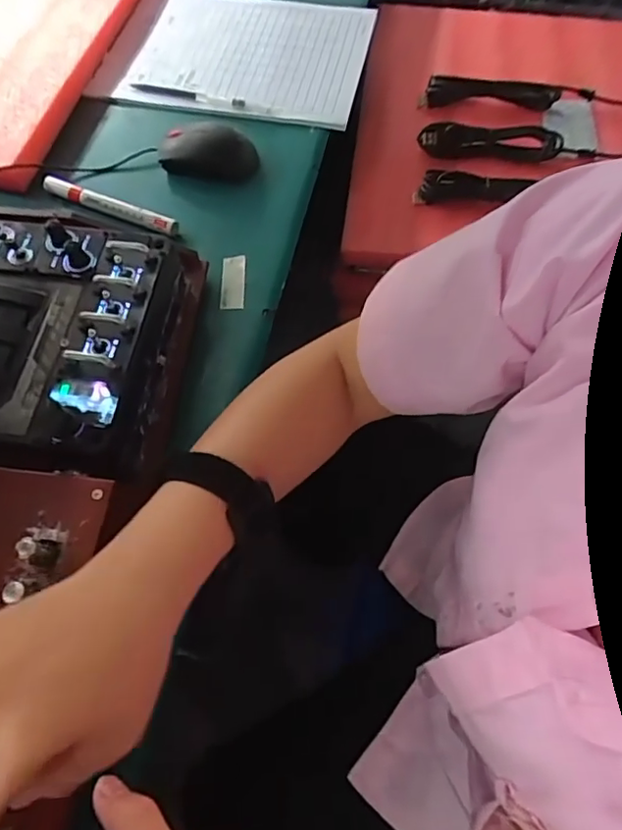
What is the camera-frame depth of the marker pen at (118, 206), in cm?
54.2
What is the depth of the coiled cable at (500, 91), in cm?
67.0
